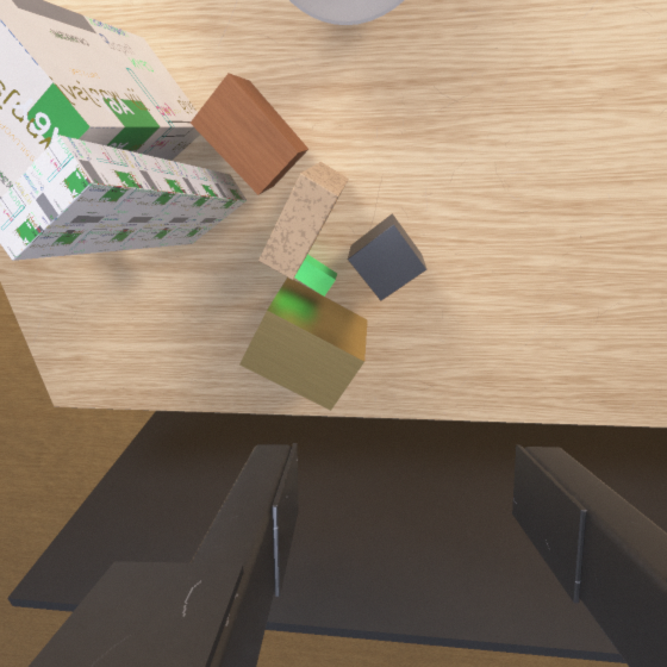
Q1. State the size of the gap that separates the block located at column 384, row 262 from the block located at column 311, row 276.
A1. Roughly 1.4 in

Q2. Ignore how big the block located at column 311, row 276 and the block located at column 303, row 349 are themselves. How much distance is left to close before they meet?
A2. Roughly 0.4 in

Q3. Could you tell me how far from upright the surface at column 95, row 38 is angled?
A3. Roughly 0°

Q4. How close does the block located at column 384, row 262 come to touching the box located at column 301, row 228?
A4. Roughly 1.6 in

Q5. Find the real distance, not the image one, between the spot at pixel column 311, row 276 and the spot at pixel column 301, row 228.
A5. Roughly 5.2 in

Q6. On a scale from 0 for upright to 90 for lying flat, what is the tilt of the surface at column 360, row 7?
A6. Roughly 35°

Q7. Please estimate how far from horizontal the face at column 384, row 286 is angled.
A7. Roughly 0°

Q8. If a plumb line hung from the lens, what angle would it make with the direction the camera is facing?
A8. Roughly 28°

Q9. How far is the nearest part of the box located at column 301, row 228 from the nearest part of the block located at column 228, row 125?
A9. Roughly 0.7 in

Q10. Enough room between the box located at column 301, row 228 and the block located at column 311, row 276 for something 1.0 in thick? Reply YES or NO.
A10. NO

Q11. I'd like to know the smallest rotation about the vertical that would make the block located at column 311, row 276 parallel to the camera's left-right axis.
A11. Roughly 32°

